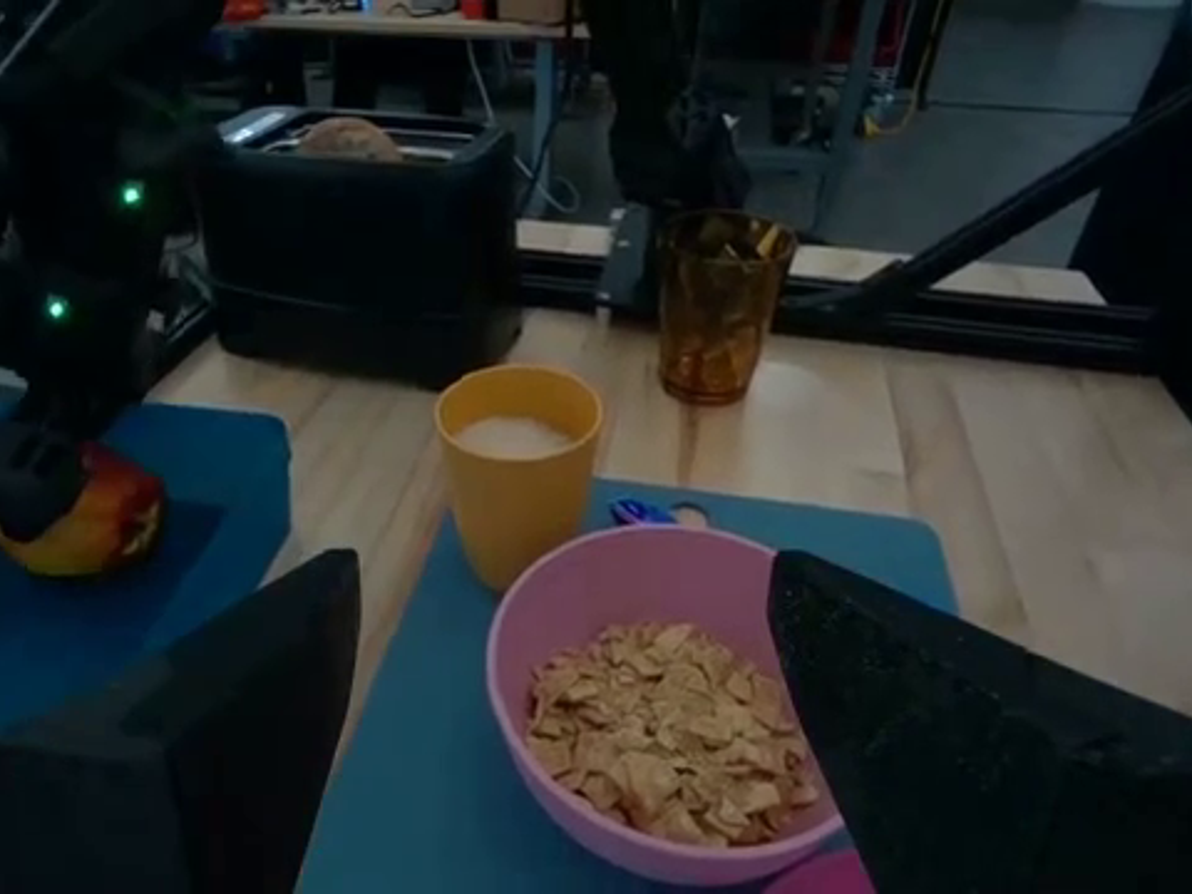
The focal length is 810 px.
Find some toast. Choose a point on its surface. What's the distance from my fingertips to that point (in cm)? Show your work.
Where the fingertips would meet: pixel (581, 595), depth ~ 11.0 cm
Toast: pixel (348, 137), depth ~ 53.8 cm
Forward = object depth - fingertip depth = 53.8 - 11.0 = 42.8 cm
Right of the fingertips ~ -11.6 cm
Down from the fingertips ~ -23.2 cm
Distance = sqrt(forward**2 + right**2 + down**2) = sqrt(42.8**2 + (-11.6)**2 + (-23.2)**2) = 50.0 cm
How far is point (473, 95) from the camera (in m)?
3.232
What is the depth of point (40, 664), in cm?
39.9
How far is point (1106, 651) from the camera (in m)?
0.401
